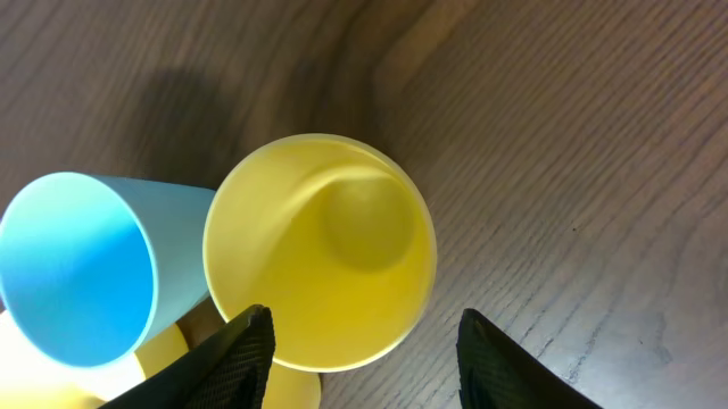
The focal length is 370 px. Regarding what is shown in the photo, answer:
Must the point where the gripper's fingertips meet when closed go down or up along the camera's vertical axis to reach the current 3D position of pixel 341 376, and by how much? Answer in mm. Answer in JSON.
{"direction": "down", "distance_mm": 62}

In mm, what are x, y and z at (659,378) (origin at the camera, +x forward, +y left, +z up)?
(167, -136, -80)

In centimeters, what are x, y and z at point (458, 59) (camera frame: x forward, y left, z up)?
(17.8, -4.7, 6.9)

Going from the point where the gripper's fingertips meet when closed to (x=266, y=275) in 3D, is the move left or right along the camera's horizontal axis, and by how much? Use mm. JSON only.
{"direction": "left", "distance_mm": 38}

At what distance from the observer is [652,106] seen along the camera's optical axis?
0.160 metres

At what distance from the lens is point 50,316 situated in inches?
5.93

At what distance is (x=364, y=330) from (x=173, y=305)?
0.075 m

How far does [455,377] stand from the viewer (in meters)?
0.189

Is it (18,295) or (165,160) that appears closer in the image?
(18,295)

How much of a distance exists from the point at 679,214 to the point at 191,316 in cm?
25.9

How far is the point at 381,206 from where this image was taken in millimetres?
190

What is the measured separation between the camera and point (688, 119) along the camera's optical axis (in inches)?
6.19

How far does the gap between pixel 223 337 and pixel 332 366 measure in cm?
5.3

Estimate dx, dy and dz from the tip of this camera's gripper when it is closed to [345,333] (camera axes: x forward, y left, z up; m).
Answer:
(0.045, 0.006, -0.015)

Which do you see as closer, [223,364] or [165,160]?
[223,364]

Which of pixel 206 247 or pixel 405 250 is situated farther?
pixel 405 250

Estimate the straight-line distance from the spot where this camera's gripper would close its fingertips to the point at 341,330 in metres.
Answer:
0.051

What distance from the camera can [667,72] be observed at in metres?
0.158

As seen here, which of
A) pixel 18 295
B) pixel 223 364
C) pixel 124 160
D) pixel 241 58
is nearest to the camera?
pixel 223 364

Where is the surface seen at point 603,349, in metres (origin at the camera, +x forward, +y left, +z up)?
(0.172, -0.114, -0.069)

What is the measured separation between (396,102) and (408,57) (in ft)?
0.075

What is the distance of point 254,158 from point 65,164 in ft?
0.655

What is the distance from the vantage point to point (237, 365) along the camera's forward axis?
0.268ft

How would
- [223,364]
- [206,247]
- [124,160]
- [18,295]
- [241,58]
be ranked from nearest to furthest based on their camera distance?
[223,364] → [206,247] → [18,295] → [241,58] → [124,160]

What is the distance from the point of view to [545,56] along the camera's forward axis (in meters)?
0.169

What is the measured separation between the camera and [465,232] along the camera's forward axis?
183 mm
